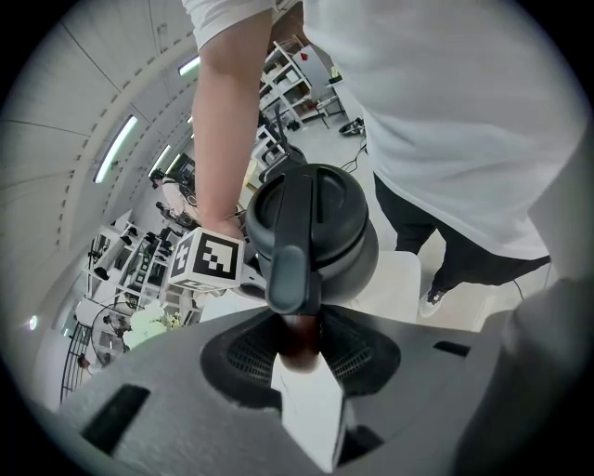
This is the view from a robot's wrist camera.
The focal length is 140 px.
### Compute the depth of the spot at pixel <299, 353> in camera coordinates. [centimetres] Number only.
8

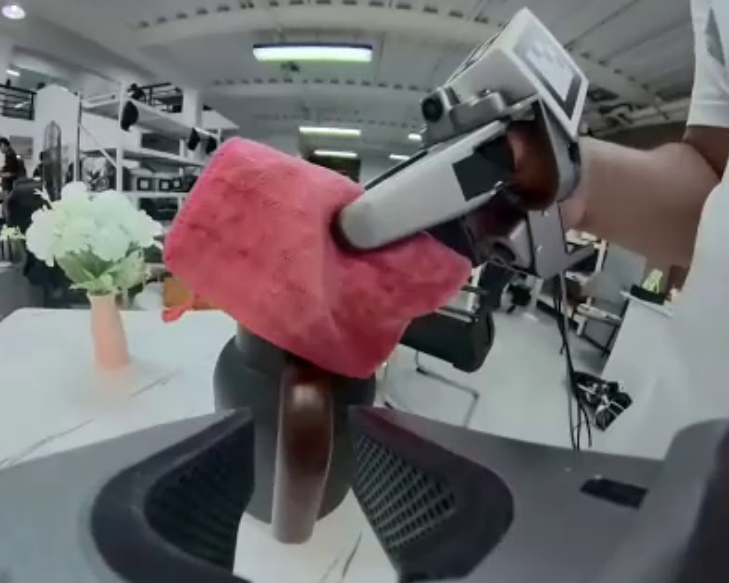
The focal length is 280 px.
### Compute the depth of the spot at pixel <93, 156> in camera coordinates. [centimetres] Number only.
158

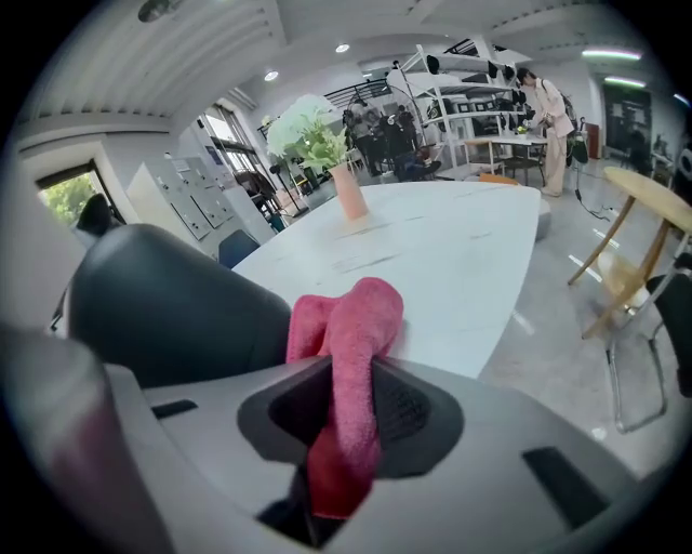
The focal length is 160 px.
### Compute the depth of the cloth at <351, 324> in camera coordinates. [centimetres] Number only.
11

